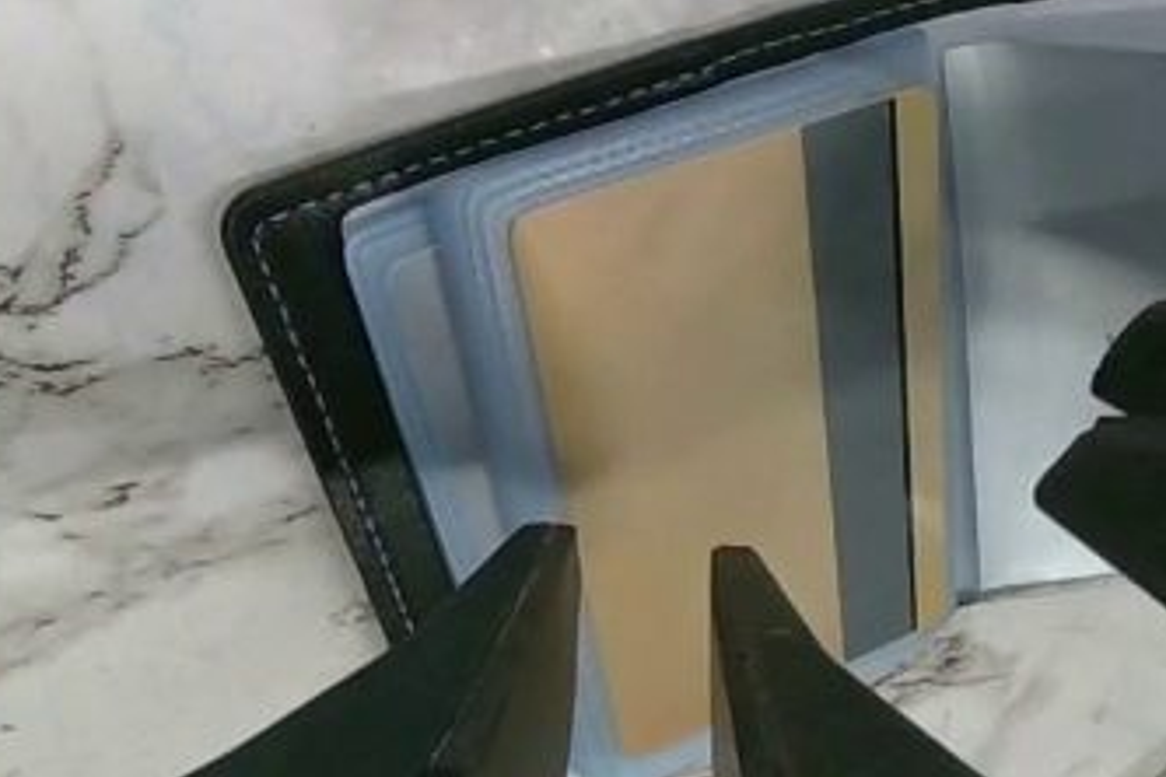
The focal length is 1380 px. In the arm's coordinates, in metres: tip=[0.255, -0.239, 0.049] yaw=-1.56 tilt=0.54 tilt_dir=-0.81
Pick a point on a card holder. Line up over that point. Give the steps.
Card holder: at (786, 281)
Spot straight below the gripper: (569, 486)
Offset right in the image ~ 0.028 m
Offset up in the image ~ 0.022 m
Image right, in the arm's axes = (cos(yaw), sin(yaw)) = (cos(-1.56), sin(-1.56)) = (0.011, -1.000)
Image up, in the arm's axes = (-sin(yaw), cos(yaw)) = (1.000, 0.011)
Move = offset right * image right + offset up * image up = 0.028 * (0.011, -1.000) + 0.022 * (1.000, 0.011) = (0.022, -0.028) m
Target = tip + move = (0.255, -0.239) + (0.022, -0.028) = (0.277, -0.267) m
Distance to move = sqrt(0.022**2 + (-0.028)**2) = 0.036 m
Lined up before the move (within 0.02 m)? 0.036 >= 0.02, so no
